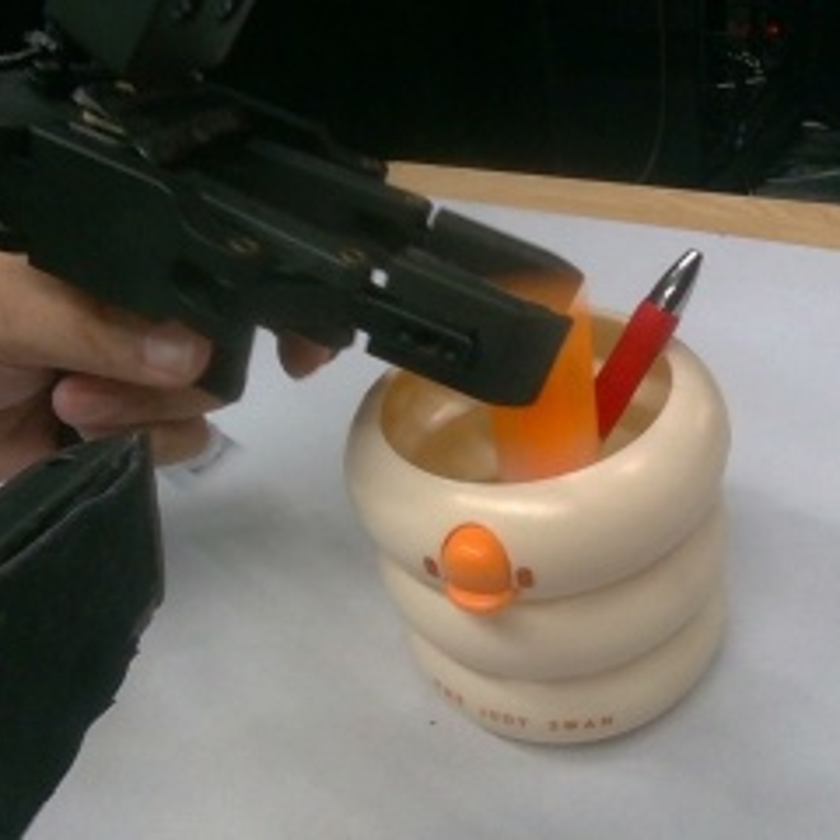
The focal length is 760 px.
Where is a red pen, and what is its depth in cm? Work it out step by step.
Position in the image: (659, 313)
Edges: (599, 410), (697, 252)
Apparent size = sqrt((697 - 599)^2 + (410 - 252)^2) = 186 px
Actual size ≈ 4.7 cm
Distance = focal length * actual size / apparent size = 760 * 4.7 / 186 = 19.2 cm
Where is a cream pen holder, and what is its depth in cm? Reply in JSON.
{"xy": [565, 621], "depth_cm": 18.3}
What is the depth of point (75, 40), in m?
0.160
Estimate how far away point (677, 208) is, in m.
0.534
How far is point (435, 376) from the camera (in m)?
0.164
